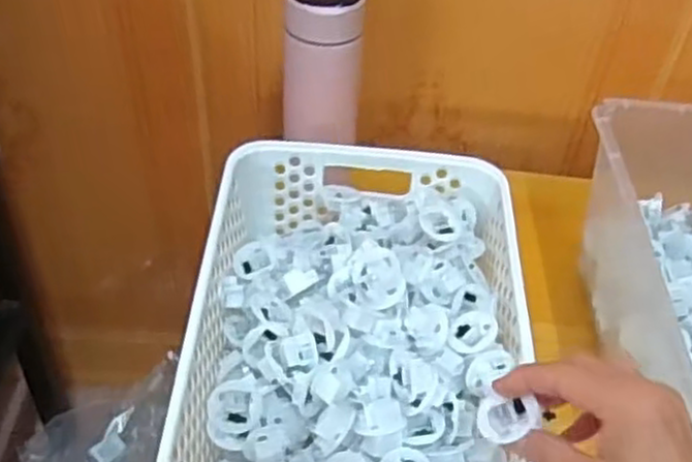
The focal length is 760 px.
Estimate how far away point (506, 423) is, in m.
0.393
